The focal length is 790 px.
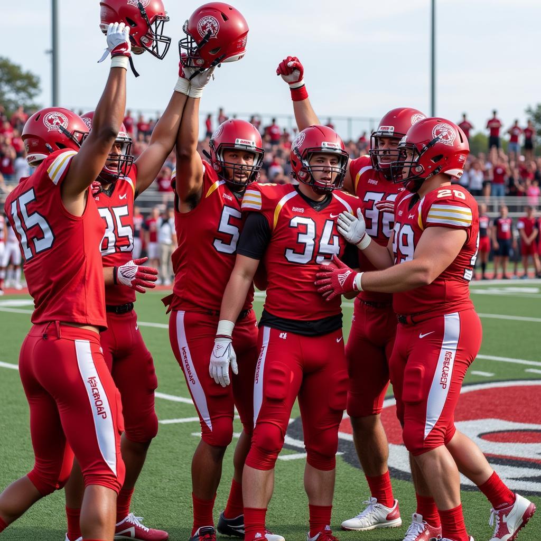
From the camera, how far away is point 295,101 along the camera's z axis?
5211 millimetres

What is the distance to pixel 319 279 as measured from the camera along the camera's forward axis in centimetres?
428

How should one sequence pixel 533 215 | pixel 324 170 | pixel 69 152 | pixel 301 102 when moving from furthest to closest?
pixel 533 215 → pixel 301 102 → pixel 324 170 → pixel 69 152

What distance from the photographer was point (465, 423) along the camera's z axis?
21.1 ft

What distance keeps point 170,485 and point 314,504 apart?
1285mm

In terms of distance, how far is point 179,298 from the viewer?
4523mm

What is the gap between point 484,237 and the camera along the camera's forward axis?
66.0 feet

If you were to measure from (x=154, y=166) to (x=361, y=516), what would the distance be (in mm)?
2360

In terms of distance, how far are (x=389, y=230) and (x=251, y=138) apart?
106 cm

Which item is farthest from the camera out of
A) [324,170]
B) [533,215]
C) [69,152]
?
[533,215]

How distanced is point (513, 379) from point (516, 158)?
2260 cm

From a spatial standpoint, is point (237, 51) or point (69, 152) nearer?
point (69, 152)

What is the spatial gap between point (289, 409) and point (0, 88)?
5422 centimetres

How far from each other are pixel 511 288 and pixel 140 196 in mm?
10331

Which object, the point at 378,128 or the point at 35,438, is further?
the point at 378,128

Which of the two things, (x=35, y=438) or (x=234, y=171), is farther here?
(x=234, y=171)

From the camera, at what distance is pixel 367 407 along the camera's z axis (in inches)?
190

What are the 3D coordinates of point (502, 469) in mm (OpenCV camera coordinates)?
(1558, 1338, 5320)

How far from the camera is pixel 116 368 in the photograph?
4465 mm

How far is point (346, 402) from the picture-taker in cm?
449

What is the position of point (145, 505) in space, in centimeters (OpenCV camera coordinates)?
(-75, 142, 477)

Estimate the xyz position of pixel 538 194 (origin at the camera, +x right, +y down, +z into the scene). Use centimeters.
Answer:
(921, -261, 2723)

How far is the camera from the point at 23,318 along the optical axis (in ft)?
41.0
